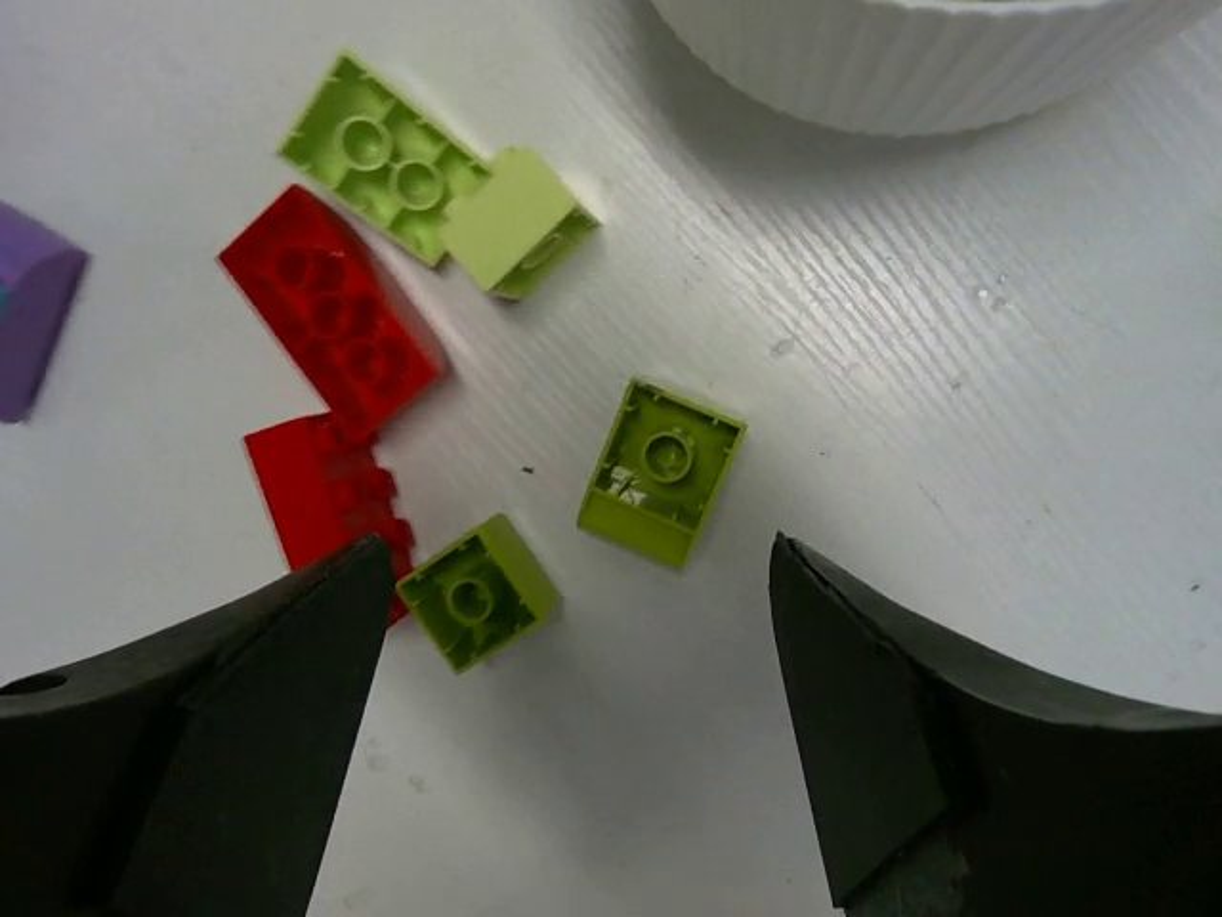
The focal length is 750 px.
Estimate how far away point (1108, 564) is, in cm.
19.9
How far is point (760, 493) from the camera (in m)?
0.21
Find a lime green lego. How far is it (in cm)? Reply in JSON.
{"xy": [363, 142], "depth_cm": 19.1}
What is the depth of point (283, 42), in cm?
21.3
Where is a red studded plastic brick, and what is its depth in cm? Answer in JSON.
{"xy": [340, 316], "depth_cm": 20.4}
